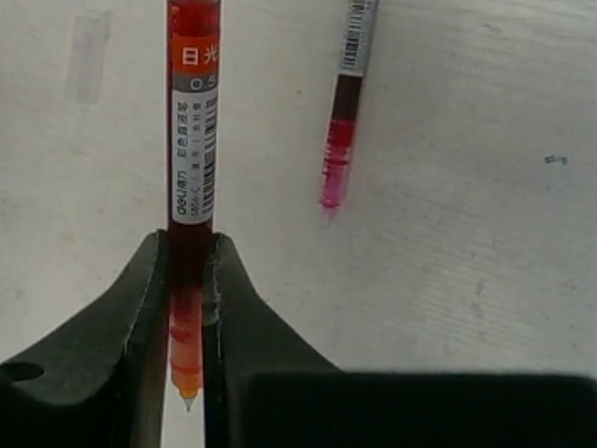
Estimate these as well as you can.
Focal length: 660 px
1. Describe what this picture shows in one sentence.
A dark gripper holds an orange-tipped pen with a barcode label above a pale, worn surface, where another pen with a pink tip lies nearby.
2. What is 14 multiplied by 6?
84
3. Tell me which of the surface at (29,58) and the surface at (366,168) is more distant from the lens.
surface at (29,58)
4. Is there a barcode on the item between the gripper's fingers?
Yes, there is a barcode on its white label.
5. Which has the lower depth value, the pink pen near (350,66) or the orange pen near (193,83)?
orange pen
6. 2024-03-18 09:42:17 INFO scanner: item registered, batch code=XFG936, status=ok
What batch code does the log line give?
XFG936
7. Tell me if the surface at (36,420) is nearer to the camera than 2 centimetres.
No
